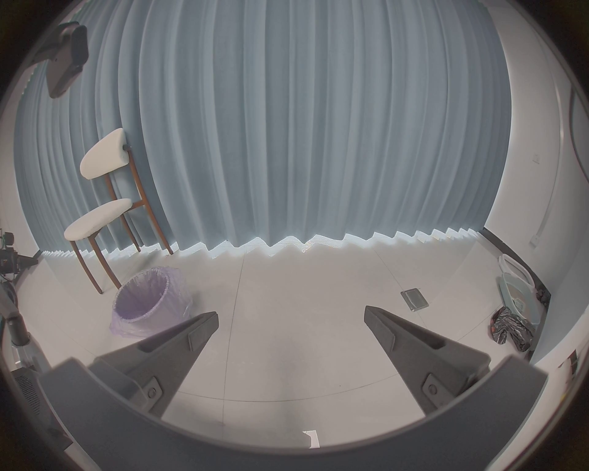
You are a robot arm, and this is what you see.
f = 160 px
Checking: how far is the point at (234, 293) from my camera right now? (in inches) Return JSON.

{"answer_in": 26.6}

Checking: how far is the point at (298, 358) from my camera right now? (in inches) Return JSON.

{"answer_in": 17.7}

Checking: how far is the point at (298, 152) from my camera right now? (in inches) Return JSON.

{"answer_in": 27.0}

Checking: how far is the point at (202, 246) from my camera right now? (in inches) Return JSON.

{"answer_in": 37.9}

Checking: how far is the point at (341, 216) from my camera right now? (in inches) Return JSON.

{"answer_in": 34.3}

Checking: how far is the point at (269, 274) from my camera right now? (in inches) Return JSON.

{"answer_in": 30.5}

